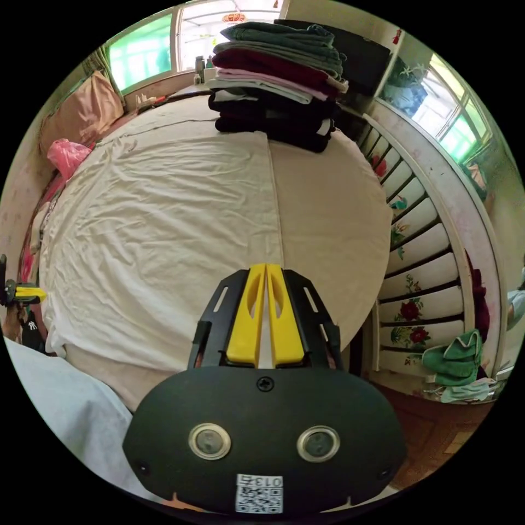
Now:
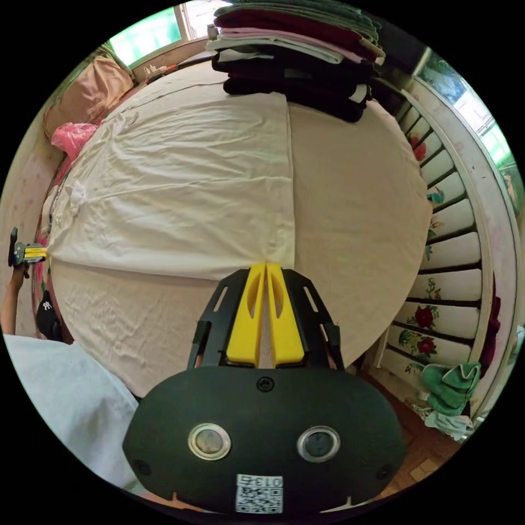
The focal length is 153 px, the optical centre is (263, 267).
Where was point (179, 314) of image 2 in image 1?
[184, 318]
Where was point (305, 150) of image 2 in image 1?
[286, 179]
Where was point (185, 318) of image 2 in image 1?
[191, 321]
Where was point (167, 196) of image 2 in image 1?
[172, 215]
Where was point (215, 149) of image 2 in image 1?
[214, 178]
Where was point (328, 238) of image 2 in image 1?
[310, 245]
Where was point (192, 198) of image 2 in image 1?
[196, 217]
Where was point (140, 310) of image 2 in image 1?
[143, 318]
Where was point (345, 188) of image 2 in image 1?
[319, 207]
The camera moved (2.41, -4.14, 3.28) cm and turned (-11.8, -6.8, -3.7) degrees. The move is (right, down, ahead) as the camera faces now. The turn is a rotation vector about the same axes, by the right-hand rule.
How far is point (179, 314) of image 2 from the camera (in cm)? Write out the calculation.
Match in image 1: (184, 318)
Lens distortion: too large to triangulate
Depth by eye ≈ 18.7 cm
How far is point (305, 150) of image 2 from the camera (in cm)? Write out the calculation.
Match in image 1: (286, 179)
Lens distortion: too large to triangulate
Depth by eye ≈ 21.1 cm
